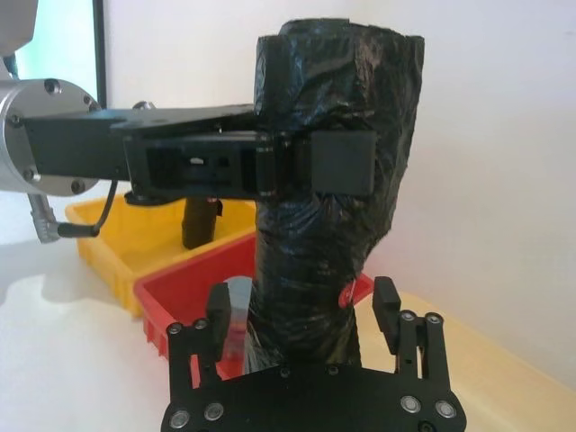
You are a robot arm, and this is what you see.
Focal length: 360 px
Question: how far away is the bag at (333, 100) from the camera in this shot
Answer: 10.4 cm

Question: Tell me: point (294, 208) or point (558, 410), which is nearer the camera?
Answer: point (294, 208)

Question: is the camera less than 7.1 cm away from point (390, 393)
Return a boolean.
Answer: false

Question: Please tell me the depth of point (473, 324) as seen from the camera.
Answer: 45.7 cm

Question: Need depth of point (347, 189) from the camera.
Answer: 10.8 cm

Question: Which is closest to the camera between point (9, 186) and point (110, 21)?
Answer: point (9, 186)

